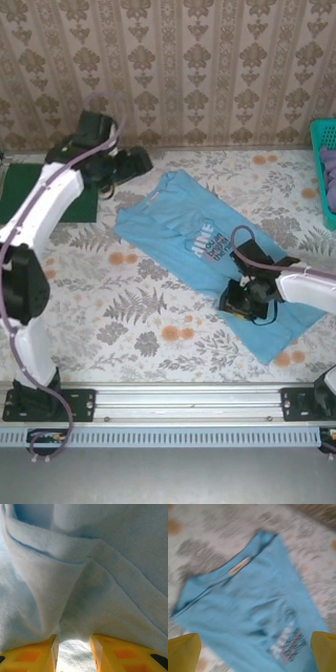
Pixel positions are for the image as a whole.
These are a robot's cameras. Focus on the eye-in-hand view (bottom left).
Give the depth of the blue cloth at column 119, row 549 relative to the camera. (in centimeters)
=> 6.7 centimeters
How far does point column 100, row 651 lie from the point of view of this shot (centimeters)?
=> 7.7 centimeters
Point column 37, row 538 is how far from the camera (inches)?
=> 3.1 inches
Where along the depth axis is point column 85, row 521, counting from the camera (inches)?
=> 2.6 inches
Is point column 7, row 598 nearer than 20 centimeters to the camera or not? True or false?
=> true
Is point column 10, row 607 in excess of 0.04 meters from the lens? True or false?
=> true
